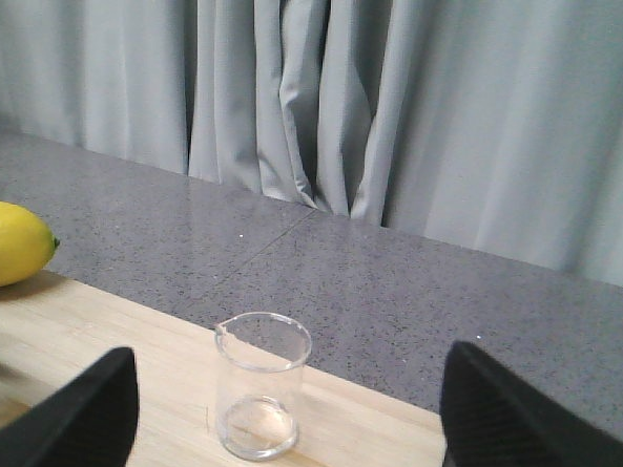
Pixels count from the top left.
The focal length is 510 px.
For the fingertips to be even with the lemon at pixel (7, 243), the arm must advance 23.9 cm.
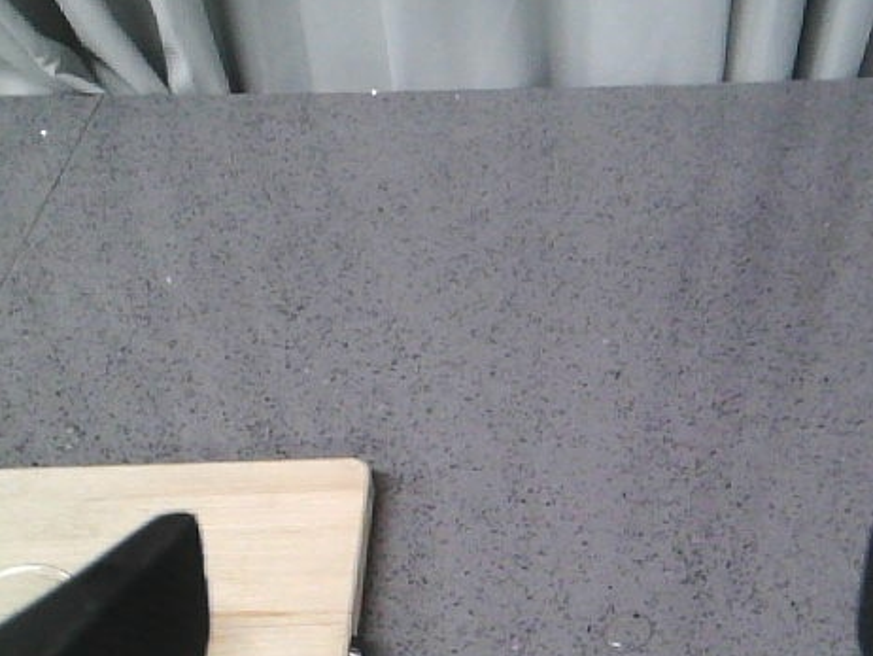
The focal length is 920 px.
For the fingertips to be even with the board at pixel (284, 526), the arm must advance 23.3 cm.
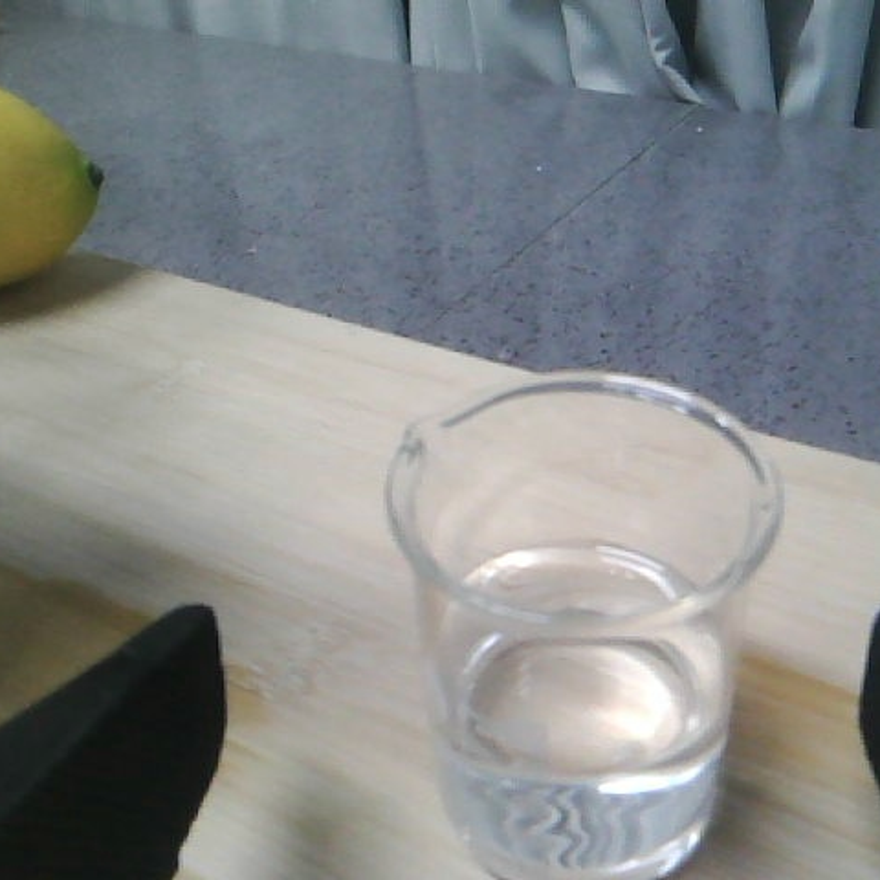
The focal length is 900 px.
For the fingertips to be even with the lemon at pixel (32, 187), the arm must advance 17.0 cm.
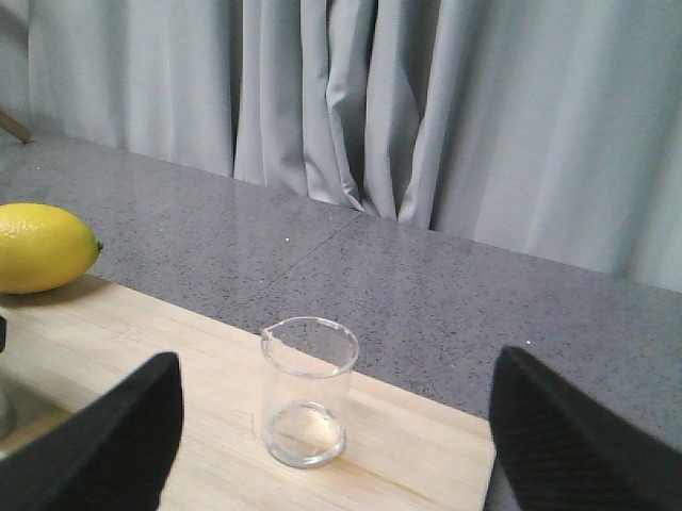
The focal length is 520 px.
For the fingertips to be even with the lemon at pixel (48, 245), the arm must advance 23.8 cm.
